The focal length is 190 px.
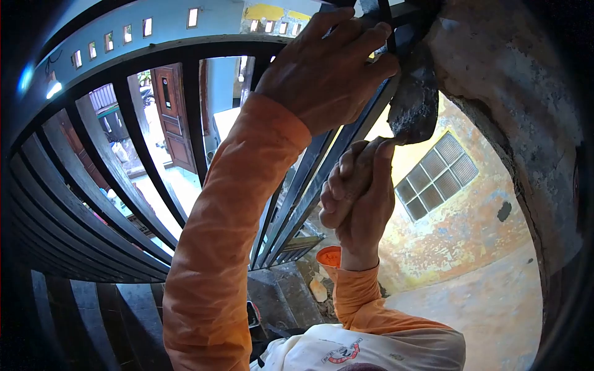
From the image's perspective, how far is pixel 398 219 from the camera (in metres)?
1.590

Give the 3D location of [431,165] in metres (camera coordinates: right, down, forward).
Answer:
(1.004, -0.187, 1.185)

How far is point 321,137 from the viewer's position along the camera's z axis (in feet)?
1.014

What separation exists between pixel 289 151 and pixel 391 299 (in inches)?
86.03

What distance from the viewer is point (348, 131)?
0.334 meters

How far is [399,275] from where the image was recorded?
1648 mm

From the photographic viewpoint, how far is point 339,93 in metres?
0.136

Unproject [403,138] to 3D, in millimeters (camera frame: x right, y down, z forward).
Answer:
(140, -68, 221)

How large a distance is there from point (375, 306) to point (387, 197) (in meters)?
0.231

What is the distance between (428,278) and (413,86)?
1.823 meters

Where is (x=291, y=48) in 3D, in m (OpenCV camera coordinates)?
(-0.006, -0.121, 0.131)

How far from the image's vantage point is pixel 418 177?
1.332 meters

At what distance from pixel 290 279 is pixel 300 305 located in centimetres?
26.4

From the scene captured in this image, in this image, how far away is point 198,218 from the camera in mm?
153

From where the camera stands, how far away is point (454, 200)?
3.385 ft

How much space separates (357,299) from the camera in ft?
1.000

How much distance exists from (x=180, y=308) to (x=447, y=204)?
1563 mm
